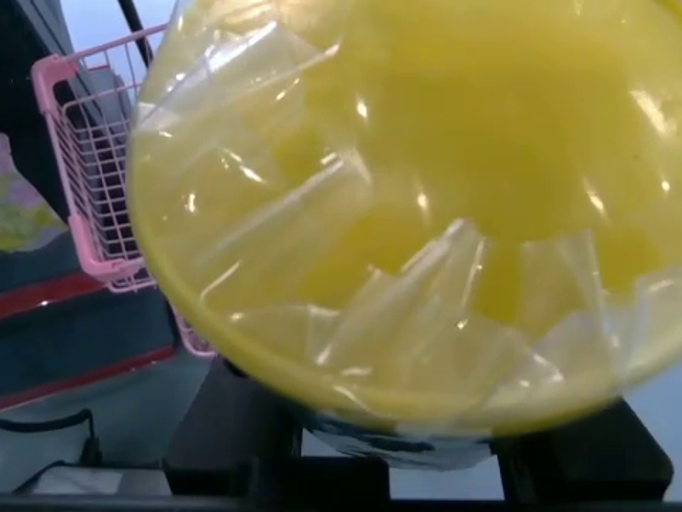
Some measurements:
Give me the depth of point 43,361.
approx. 1038 millimeters
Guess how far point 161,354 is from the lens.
approx. 1085 millimeters
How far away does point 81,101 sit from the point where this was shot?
approx. 636 millimeters
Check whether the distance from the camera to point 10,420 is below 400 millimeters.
no
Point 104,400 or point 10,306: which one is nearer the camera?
point 10,306
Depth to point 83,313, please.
approx. 1072 millimeters
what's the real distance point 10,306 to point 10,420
approx. 520 millimeters
